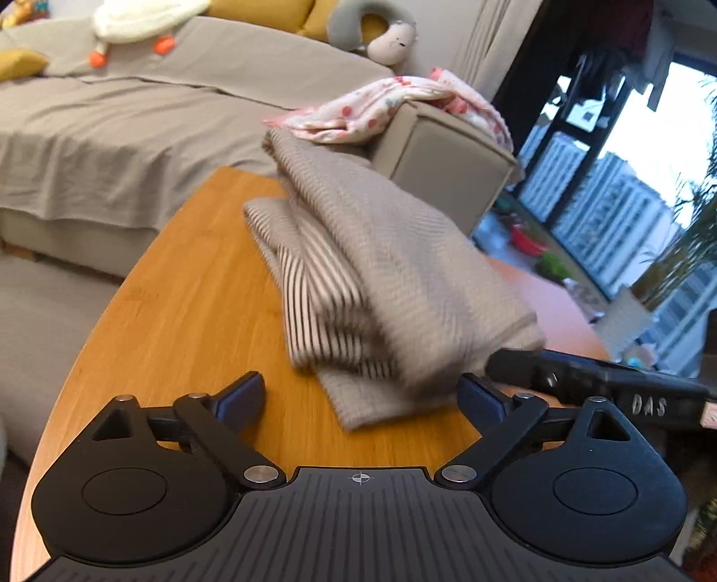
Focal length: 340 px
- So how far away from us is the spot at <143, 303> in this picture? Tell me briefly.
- From the lens, the spot at <143, 303> is about 16 cm away.
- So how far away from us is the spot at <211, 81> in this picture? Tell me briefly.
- From the lens, the spot at <211, 81> is about 88 cm away.
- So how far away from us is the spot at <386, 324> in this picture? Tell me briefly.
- From the lens, the spot at <386, 324> is about 14 cm away.
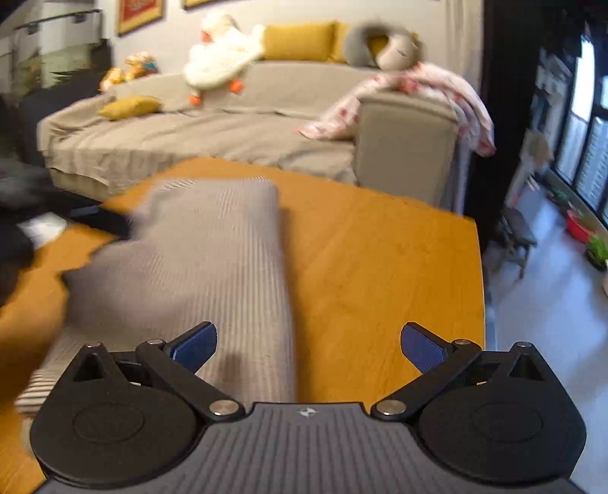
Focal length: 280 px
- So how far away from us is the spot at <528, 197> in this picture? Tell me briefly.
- From the lens, the spot at <528, 197> is about 201 cm away.
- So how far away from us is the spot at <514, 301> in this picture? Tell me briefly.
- From the lens, the spot at <514, 301> is about 99 cm away.
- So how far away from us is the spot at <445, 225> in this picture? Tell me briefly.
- From the lens, the spot at <445, 225> is about 36 cm away.
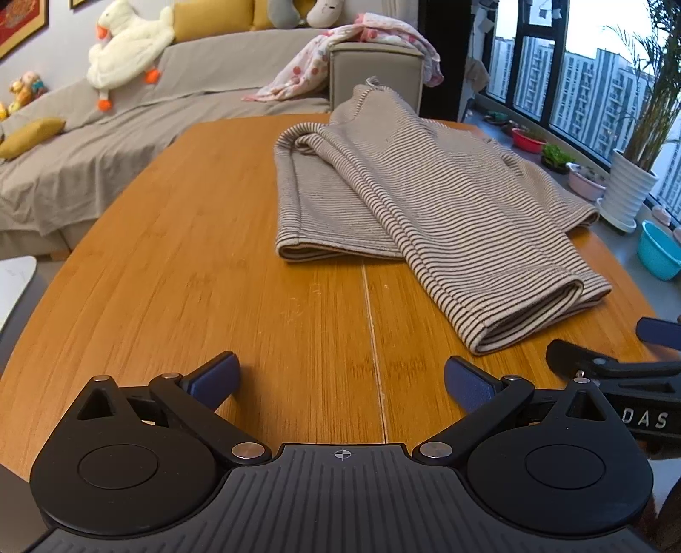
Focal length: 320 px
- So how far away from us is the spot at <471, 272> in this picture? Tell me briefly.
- From the lens, the spot at <471, 272> is about 19 cm away.
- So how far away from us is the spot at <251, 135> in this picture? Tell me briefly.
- From the lens, the spot at <251, 135> is about 42 cm away.
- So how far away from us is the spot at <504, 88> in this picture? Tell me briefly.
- From the lens, the spot at <504, 88> is about 274 cm away.
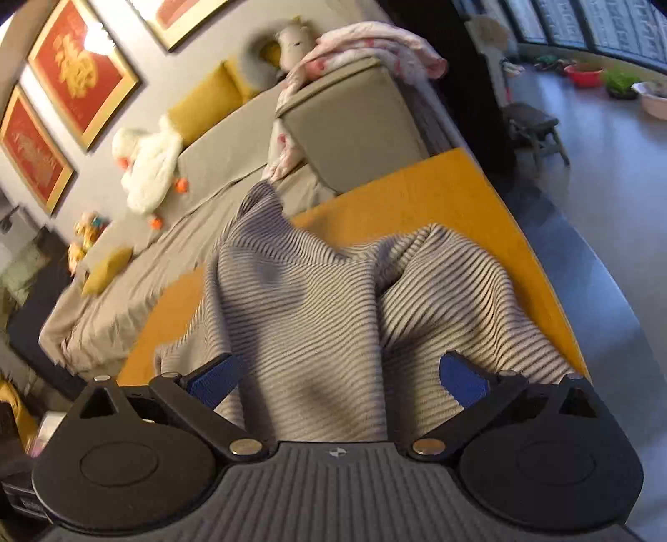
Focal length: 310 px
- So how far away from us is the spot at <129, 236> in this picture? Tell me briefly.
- From the lens, the spot at <129, 236> is about 152 cm away.
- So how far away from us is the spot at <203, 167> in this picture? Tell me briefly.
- From the lens, the spot at <203, 167> is about 124 cm away.
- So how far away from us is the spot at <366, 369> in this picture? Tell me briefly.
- From the lens, the spot at <366, 369> is about 14 cm away.
